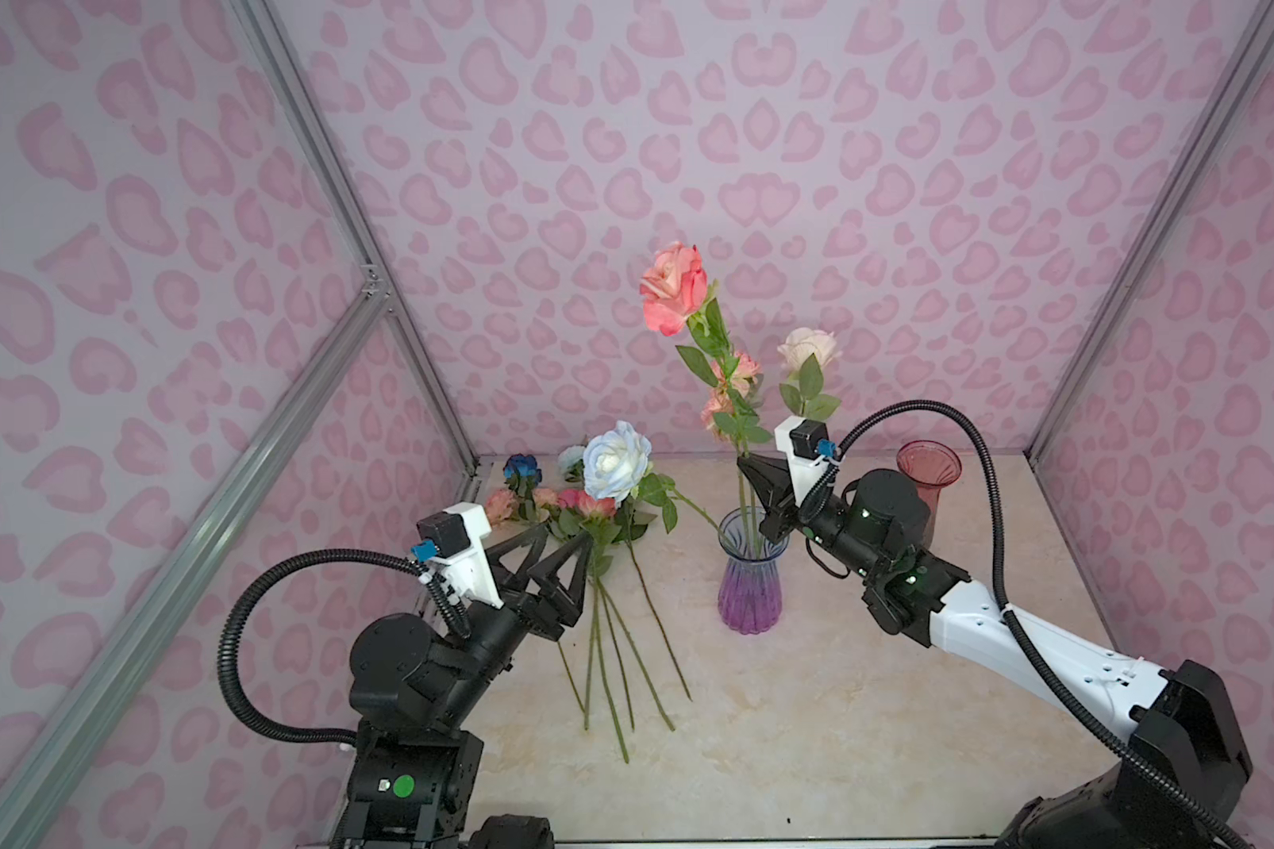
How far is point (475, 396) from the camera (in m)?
1.16
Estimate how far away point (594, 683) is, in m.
0.92
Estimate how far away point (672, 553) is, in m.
1.08
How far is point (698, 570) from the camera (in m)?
1.06
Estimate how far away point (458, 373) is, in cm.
110.9
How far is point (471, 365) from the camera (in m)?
1.10
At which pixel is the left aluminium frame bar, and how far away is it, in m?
(331, 356), 0.815 m
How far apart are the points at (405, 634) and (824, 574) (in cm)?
44.4
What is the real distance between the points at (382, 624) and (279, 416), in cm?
46.3
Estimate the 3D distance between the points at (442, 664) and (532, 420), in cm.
82.9
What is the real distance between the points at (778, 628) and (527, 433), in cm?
65.4
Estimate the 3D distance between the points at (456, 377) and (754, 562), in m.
0.70
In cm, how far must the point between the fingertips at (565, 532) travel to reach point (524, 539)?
4.2
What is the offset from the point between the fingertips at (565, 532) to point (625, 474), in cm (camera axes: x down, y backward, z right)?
-5.9, -1.5, 5.8
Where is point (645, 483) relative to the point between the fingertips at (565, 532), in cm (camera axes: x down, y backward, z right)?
-5.1, -4.5, 7.5
